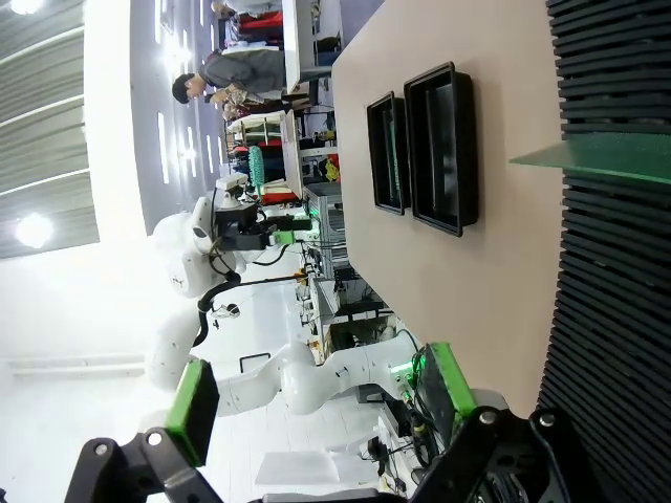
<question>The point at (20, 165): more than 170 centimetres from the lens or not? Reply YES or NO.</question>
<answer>YES.</answer>
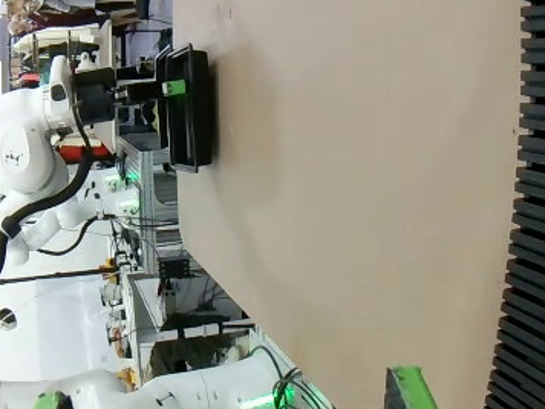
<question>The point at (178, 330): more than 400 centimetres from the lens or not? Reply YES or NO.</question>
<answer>NO.</answer>
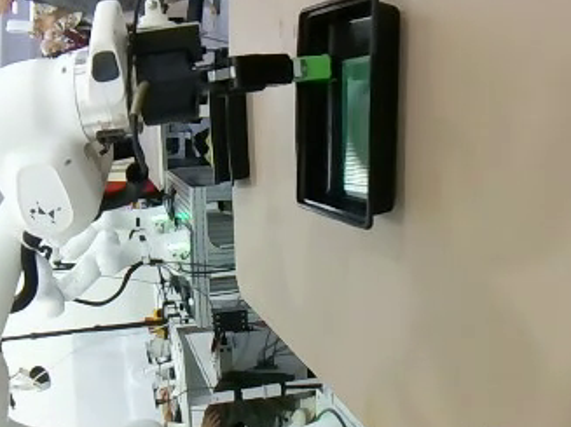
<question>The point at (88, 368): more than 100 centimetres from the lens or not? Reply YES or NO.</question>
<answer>YES.</answer>
